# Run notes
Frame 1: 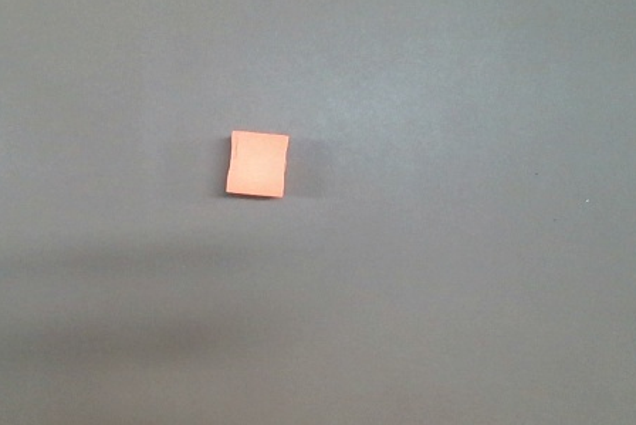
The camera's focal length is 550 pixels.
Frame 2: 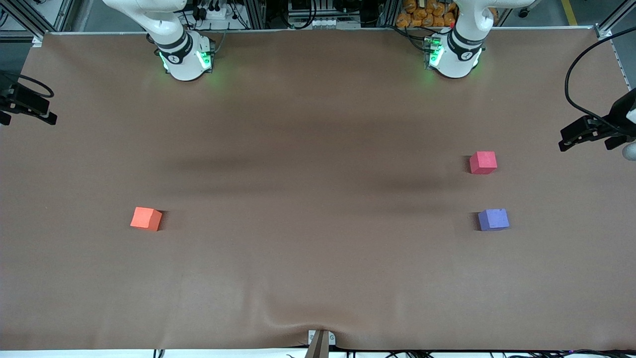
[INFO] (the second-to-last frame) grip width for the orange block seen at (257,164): 64 millimeters
